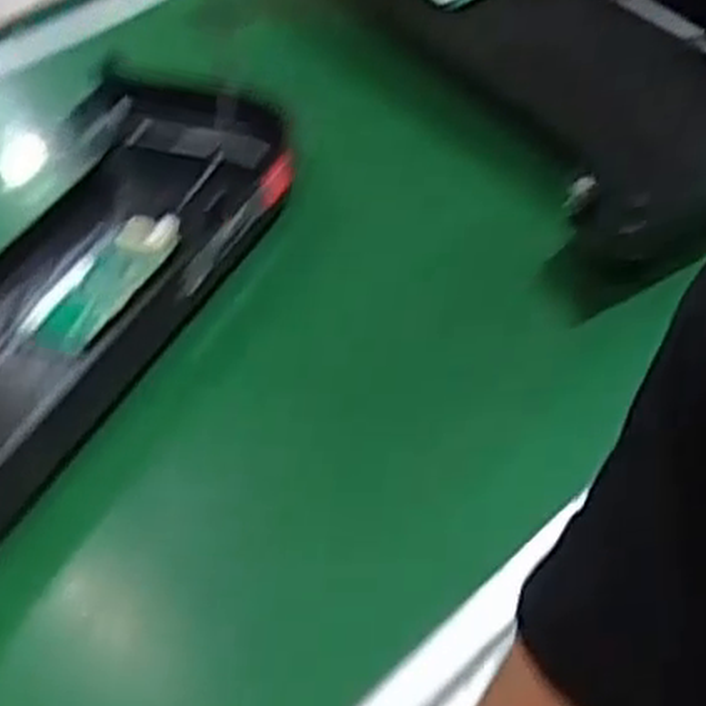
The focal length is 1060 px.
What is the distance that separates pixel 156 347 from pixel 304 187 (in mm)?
147

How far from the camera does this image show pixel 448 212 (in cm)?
64.1

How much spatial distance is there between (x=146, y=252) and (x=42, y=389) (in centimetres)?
11.8

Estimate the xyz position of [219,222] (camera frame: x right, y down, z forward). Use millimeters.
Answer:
(-74, -72, 588)

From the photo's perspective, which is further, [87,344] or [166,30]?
[166,30]

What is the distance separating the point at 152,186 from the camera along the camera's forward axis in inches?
27.66

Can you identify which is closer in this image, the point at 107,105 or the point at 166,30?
the point at 107,105

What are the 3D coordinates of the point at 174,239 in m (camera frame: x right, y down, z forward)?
(-0.105, -0.067, 0.621)

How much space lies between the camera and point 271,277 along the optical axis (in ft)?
2.01

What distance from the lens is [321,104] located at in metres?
0.68

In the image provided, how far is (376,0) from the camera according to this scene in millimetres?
773

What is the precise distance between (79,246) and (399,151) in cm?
20.6

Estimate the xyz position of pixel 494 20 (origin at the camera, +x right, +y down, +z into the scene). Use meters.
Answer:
(0.099, -0.232, 0.737)

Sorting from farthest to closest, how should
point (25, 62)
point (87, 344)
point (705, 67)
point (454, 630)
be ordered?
point (25, 62)
point (705, 67)
point (87, 344)
point (454, 630)

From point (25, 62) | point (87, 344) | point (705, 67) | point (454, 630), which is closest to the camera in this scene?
point (454, 630)

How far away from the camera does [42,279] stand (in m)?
0.62

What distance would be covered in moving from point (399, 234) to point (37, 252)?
0.22 metres

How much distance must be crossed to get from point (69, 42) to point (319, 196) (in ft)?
1.24

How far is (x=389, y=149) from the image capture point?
66.6 centimetres

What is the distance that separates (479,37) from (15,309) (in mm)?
364

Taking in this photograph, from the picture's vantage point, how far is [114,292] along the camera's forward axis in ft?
1.97

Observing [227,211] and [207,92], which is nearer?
[227,211]

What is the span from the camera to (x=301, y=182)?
25.31 inches
